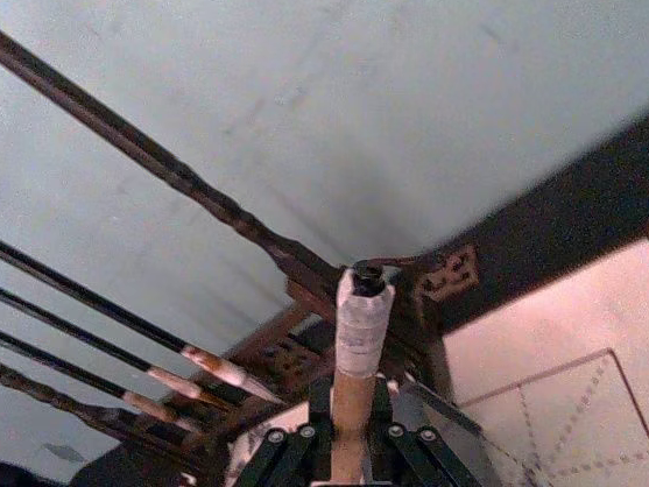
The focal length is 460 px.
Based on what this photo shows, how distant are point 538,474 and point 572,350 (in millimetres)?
65

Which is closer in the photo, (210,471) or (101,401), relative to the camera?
(210,471)

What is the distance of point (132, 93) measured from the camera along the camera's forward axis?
1.039 feet

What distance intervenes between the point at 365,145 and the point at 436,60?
0.07m

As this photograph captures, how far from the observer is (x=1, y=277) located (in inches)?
18.47

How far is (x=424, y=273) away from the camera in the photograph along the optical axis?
0.37 metres

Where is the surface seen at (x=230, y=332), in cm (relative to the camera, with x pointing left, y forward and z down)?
(10.3, 50.1, 9.7)

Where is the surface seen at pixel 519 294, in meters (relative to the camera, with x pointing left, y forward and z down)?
(-0.122, 0.286, 0.032)

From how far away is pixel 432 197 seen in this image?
1.169 ft

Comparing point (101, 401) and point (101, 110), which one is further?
point (101, 401)

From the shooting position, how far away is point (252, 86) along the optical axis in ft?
1.01

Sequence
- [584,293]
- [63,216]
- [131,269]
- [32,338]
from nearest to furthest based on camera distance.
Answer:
[584,293]
[63,216]
[131,269]
[32,338]

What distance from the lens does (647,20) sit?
260mm

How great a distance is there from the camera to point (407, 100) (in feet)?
1.00

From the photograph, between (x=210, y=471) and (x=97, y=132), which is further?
(x=210, y=471)

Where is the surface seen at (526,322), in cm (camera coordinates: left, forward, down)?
(-11.9, 27.0, 4.7)

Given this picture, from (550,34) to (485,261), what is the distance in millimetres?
150

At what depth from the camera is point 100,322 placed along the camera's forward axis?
1.669 ft

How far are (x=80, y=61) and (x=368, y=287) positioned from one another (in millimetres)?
283

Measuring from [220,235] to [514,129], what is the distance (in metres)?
0.25

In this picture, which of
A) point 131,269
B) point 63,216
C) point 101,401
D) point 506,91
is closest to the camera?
point 506,91

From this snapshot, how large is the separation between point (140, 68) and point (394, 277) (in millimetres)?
259

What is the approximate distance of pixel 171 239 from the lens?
0.41 meters
